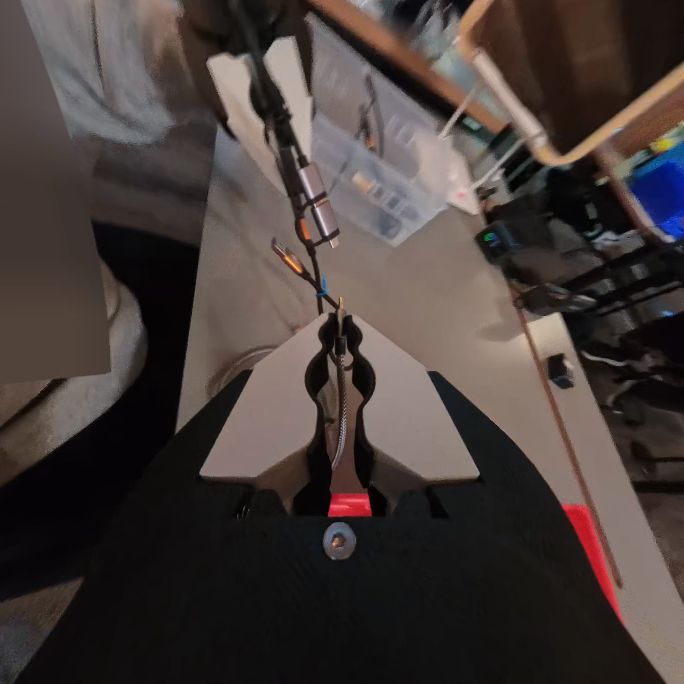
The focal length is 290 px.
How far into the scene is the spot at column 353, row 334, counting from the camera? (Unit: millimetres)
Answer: 121 mm
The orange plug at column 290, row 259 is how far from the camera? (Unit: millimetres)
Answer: 211 mm
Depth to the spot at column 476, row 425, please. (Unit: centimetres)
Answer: 7.6 cm
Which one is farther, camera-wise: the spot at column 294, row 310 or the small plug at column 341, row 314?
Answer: the spot at column 294, row 310
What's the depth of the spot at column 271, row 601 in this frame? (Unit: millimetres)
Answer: 43 mm
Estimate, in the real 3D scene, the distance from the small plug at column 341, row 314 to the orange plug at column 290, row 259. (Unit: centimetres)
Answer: 9.4 cm
